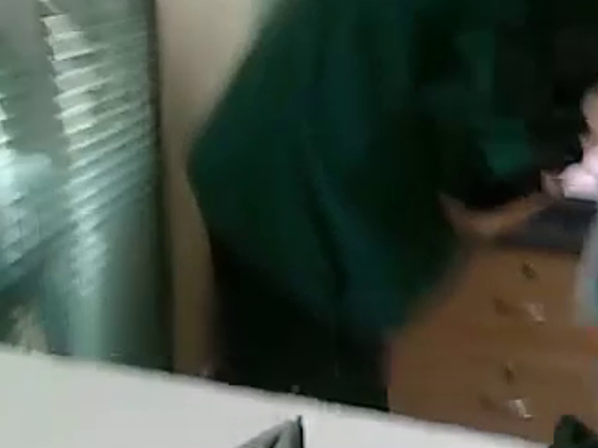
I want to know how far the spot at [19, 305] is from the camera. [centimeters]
about 103.2 cm

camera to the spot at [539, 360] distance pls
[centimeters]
about 139.3 cm

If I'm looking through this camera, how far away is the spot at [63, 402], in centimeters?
about 65.4 cm

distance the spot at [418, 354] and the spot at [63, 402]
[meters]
about 0.874 m

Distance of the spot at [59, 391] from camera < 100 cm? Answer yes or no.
yes

